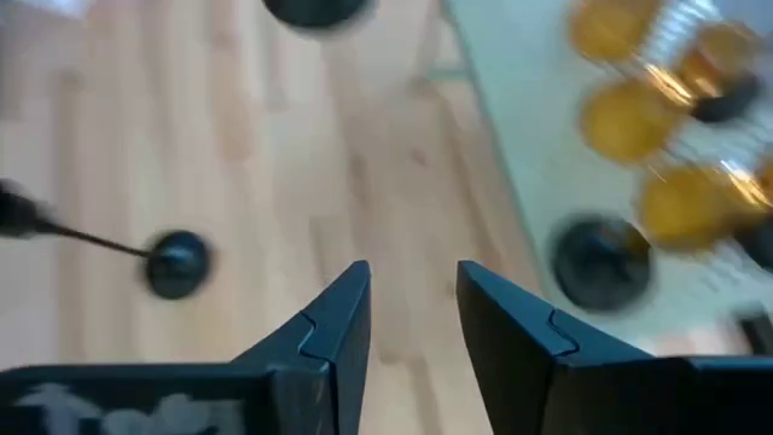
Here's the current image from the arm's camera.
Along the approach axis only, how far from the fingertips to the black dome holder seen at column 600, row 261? 13.3 cm
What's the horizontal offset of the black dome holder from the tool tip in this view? right by 13.0 cm
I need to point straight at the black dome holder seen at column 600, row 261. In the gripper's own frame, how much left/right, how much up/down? right by 13.0 cm; down by 6.2 cm
